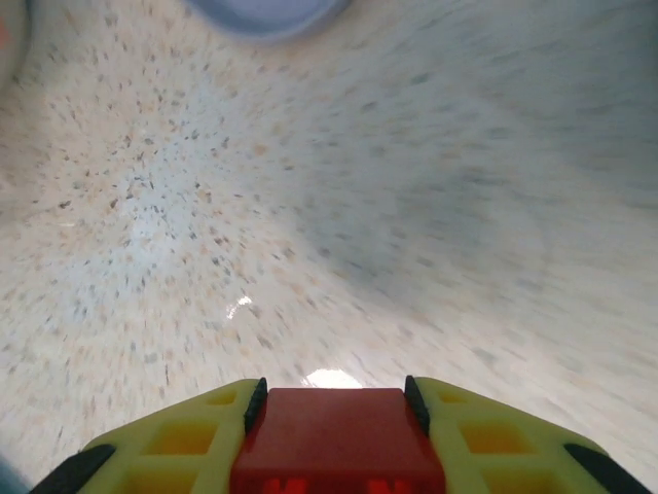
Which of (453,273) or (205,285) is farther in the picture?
(205,285)

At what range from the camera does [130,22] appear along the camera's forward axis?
0.16 m

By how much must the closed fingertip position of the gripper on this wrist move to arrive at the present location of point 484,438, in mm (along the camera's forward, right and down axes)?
(-24, 25, -2)

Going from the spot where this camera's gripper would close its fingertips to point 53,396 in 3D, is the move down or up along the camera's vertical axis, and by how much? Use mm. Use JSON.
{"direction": "down", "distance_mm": 35}

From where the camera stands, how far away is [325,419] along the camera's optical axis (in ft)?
0.25

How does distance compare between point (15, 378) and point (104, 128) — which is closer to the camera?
point (104, 128)

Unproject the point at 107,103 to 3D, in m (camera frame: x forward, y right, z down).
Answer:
(0.164, -0.092, -0.061)

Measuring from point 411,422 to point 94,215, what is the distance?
0.523 ft

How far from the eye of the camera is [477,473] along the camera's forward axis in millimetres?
55

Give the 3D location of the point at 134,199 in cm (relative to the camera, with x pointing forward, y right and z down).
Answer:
(16.7, -8.2, -2.2)

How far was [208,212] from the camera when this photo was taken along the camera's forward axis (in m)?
0.16

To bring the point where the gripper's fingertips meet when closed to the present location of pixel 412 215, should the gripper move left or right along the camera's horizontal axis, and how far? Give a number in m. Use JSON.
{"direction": "right", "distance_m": 0.027}

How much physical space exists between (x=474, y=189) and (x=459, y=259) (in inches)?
0.94

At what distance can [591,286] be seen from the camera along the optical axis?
0.13 m

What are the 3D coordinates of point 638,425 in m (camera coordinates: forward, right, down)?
(0.129, 0.100, 0.057)

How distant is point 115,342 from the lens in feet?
0.58

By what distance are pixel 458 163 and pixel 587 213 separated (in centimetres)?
4.3

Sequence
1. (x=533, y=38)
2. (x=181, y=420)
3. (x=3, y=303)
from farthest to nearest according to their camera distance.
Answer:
(x=3, y=303), (x=533, y=38), (x=181, y=420)

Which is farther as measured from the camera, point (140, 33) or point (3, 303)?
point (3, 303)

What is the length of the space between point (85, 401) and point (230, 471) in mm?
162

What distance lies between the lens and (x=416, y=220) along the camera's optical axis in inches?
5.49

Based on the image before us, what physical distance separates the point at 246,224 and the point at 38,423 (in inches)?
5.91

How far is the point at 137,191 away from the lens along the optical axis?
166 millimetres

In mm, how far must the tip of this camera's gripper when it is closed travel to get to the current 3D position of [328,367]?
61

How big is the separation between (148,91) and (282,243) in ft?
0.27

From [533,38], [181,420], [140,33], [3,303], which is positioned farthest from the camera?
[3,303]

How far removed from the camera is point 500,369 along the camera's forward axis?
0.453 feet
